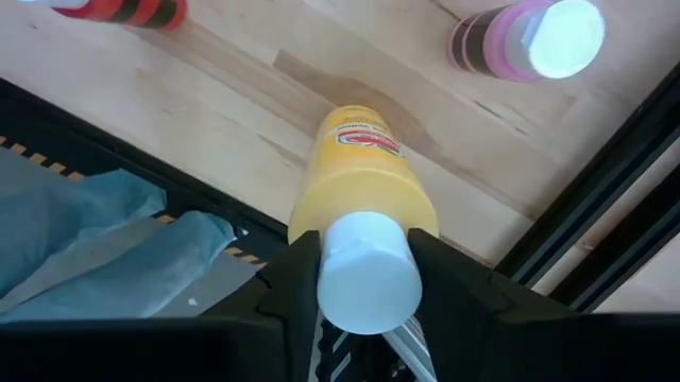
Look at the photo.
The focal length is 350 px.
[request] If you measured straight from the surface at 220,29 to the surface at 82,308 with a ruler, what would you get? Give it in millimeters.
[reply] 609
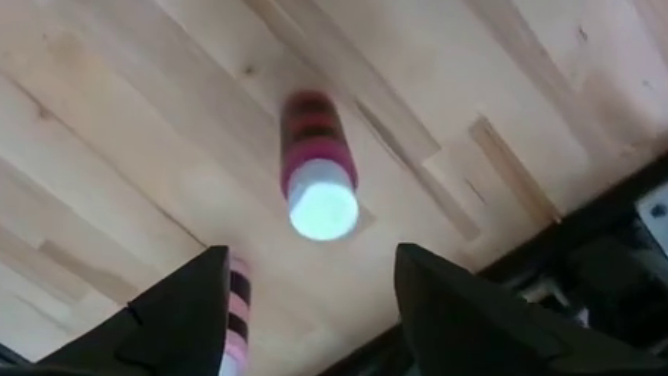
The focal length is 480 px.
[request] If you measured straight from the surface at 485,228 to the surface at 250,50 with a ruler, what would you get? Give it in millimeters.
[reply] 189
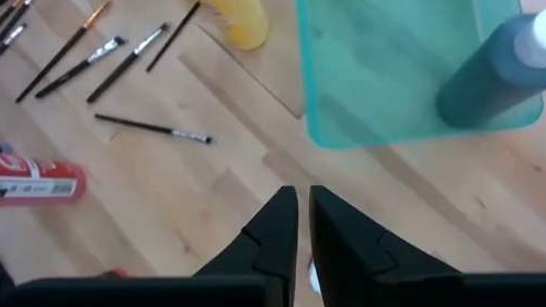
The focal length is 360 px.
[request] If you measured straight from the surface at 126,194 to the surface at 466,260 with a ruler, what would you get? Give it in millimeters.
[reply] 357
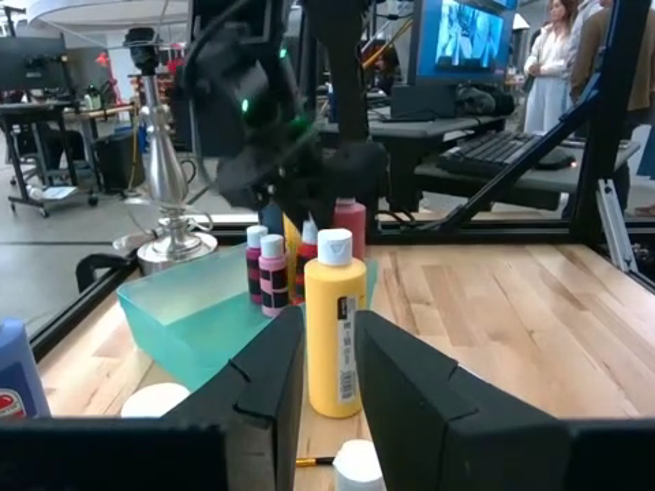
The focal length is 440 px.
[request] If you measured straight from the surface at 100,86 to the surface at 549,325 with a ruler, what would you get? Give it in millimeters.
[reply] 3769
